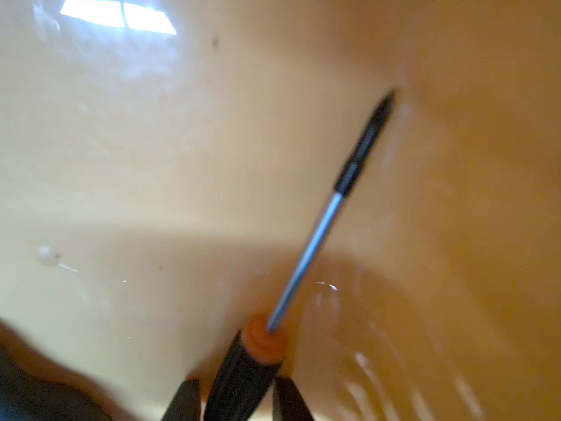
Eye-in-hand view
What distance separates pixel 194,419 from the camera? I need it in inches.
3.2 inches.
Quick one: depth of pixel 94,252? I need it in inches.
2.7 inches.
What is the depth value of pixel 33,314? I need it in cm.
7.6 centimeters.
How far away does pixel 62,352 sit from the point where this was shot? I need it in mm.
83 millimeters.
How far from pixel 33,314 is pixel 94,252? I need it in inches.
1.3 inches.
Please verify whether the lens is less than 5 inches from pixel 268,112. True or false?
True.
